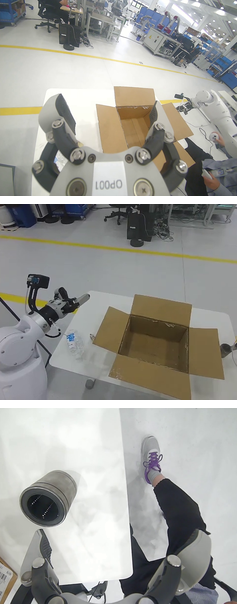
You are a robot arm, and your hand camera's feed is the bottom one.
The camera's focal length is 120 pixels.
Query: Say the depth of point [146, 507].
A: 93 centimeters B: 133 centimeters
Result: A
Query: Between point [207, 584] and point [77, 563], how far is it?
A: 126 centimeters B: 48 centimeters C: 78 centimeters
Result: B
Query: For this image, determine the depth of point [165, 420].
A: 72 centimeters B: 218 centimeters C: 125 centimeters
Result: A
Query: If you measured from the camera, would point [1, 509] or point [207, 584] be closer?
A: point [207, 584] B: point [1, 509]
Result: B
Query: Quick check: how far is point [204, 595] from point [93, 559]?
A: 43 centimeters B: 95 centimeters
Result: A
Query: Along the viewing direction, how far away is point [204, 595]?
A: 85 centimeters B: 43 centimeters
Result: B
